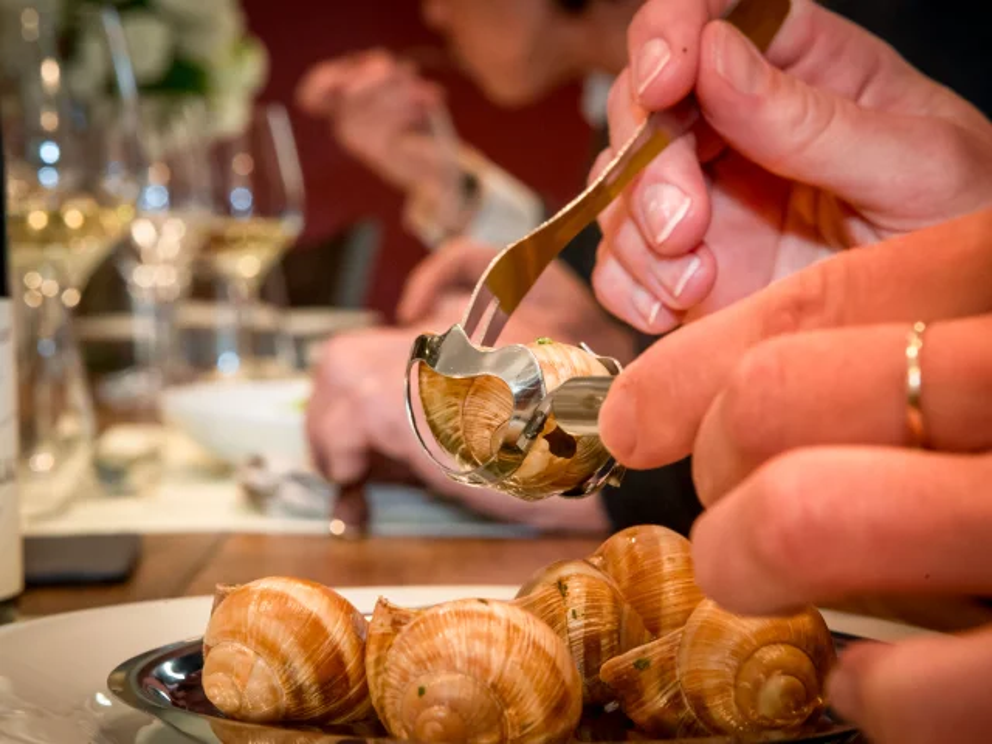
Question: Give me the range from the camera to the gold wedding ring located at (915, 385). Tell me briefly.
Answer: Maybe 11.6 in.

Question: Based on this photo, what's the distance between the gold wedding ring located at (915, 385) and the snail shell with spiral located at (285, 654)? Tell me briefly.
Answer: About 5.3 in.

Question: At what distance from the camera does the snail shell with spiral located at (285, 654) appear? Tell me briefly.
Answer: That's 14.2 in.

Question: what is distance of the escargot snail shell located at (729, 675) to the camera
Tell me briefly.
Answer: About 13.8 in from the camera.

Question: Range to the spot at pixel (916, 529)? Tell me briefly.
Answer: The depth is 11.3 in.

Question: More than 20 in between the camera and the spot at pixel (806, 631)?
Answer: Nope.

